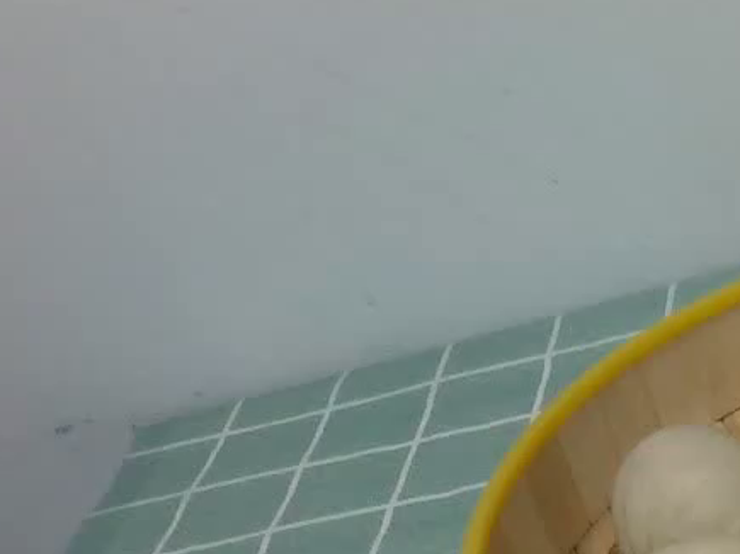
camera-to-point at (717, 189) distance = 57.5 centimetres
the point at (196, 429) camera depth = 64.3 centimetres
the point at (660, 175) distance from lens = 57.7 centimetres
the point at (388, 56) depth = 57.8 centimetres
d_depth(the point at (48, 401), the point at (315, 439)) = 9.6 centimetres
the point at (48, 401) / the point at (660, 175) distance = 28.5 centimetres
